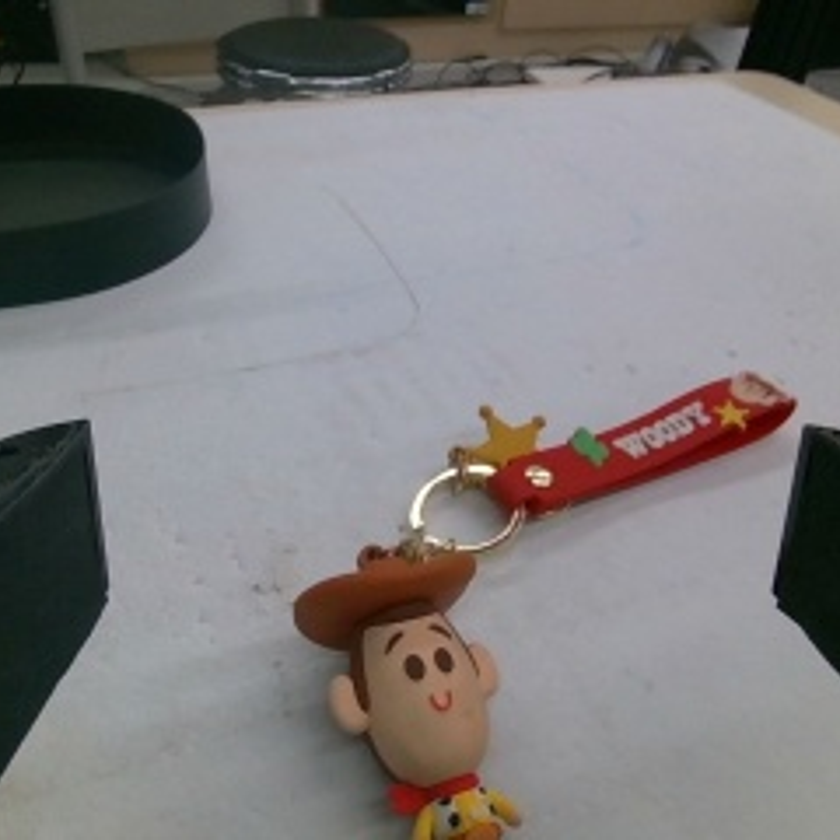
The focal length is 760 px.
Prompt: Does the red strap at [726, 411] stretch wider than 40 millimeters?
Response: No.

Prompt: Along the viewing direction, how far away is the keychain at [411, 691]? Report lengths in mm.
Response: 140

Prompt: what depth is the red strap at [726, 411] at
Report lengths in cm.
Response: 22.4

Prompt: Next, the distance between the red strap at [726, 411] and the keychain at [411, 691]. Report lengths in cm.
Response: 14.0

